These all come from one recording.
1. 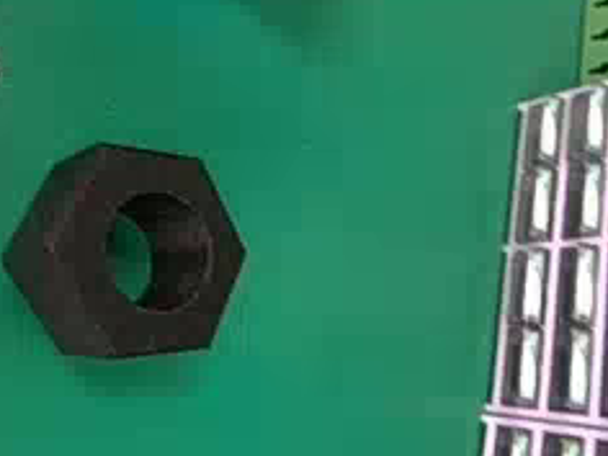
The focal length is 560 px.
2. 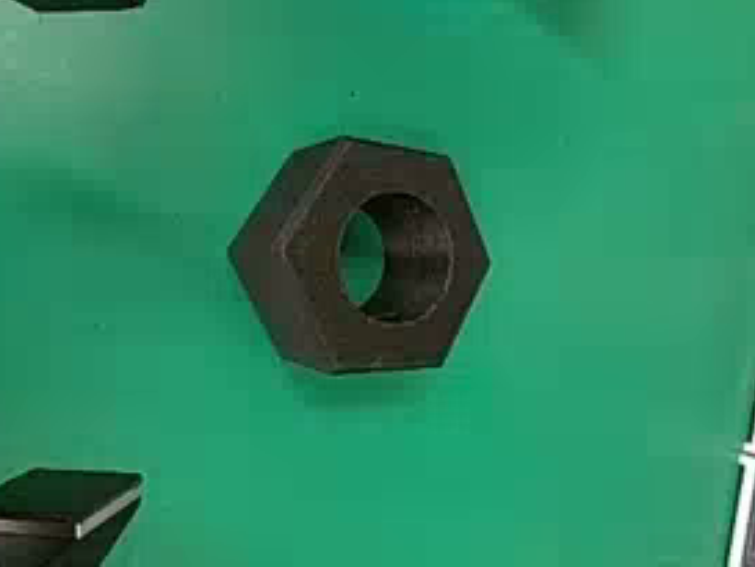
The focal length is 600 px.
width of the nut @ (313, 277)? My estimate is 10.1 centimetres.
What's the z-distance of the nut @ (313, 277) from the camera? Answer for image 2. Close to 20.2 centimetres.
